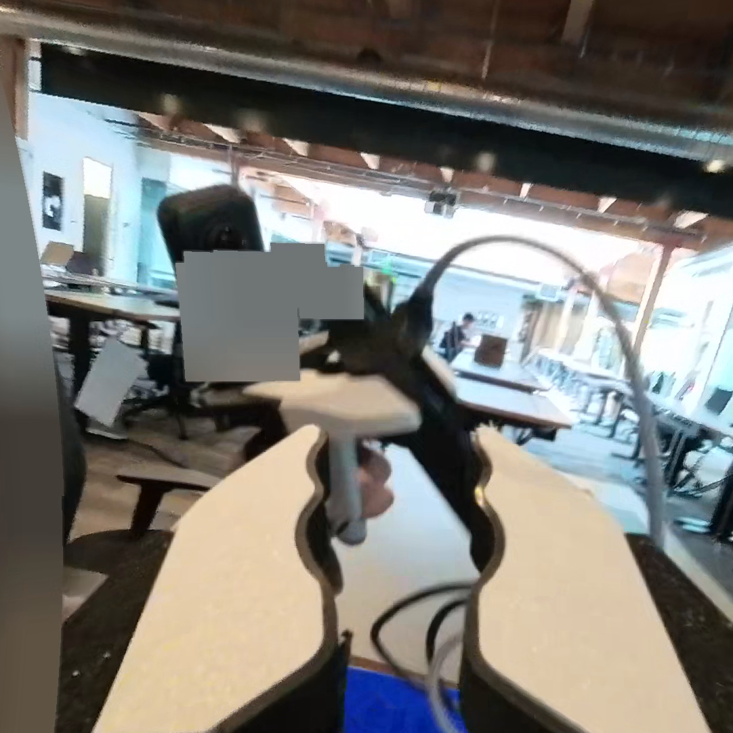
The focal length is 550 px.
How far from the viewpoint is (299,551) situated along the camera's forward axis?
0.282 ft

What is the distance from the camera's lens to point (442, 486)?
0.611 feet

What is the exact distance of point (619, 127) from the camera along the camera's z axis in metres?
4.457

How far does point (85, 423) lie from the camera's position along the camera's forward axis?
11.116 feet

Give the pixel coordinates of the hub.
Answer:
(345, 406)

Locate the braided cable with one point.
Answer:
(620,322)

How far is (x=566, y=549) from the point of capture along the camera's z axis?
3.31 inches

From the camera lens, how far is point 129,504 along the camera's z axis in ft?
8.289

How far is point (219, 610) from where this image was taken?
0.074 meters

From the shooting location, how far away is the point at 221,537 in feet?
0.293
